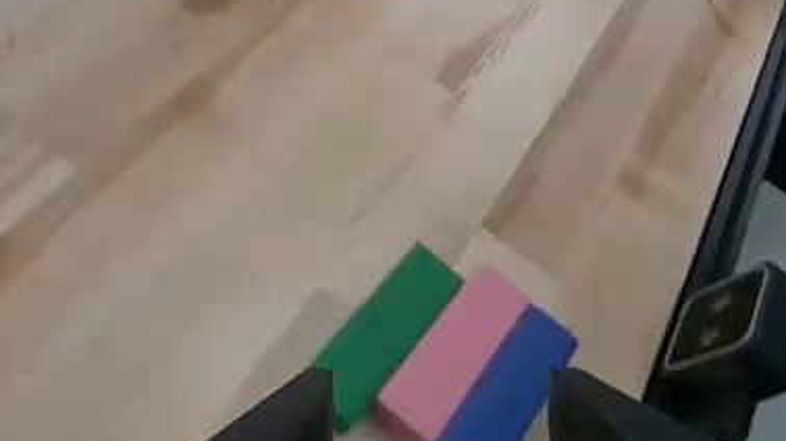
gap between jaw tips and the blue bar at (502, 406) in inches? Just the number. 5.5
